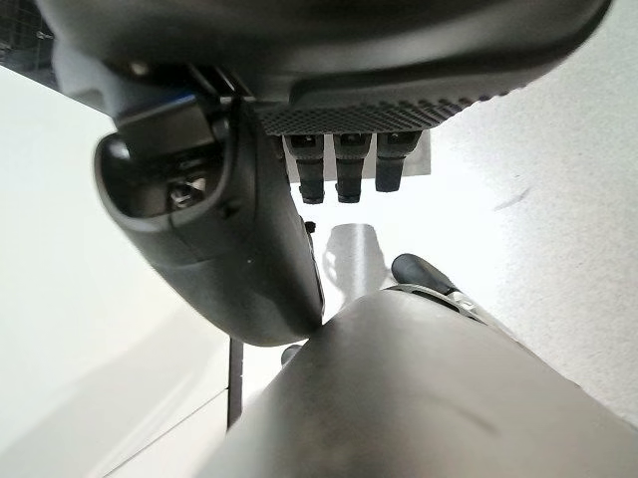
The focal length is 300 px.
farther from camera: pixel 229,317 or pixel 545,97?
pixel 545,97
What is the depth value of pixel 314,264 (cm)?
approximately 8.5cm
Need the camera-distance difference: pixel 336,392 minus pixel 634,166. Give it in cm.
approximately -47.6cm
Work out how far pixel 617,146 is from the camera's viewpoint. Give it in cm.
approximately 54.1cm
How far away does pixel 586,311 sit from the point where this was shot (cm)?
approximately 53.9cm
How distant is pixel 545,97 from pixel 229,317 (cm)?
approximately 74.8cm
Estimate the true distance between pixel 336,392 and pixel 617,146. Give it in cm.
approximately 75.6cm
